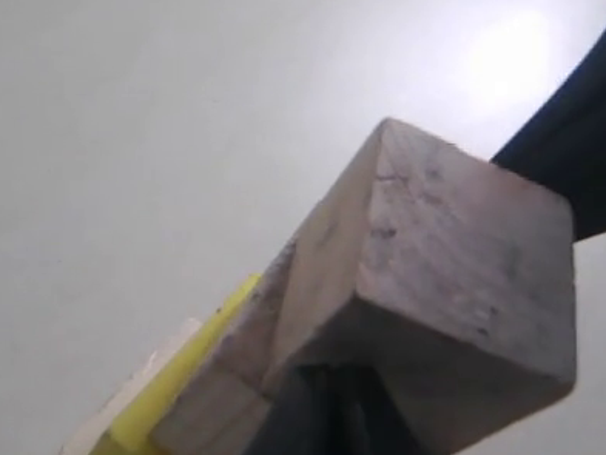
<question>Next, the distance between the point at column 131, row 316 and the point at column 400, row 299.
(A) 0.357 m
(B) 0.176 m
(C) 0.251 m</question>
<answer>C</answer>
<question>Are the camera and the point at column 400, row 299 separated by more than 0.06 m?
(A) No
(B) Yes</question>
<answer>B</answer>
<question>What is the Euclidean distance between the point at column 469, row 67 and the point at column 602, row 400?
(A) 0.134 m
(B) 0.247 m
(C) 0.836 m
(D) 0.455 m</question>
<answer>B</answer>
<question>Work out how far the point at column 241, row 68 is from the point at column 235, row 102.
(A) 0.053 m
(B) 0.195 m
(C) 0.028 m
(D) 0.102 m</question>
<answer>C</answer>
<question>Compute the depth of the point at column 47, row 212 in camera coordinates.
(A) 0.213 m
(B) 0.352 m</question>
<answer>B</answer>
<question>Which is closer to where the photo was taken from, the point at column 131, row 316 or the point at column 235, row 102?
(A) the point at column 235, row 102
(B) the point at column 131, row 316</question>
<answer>B</answer>
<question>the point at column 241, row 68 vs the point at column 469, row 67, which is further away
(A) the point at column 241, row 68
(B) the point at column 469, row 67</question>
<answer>B</answer>
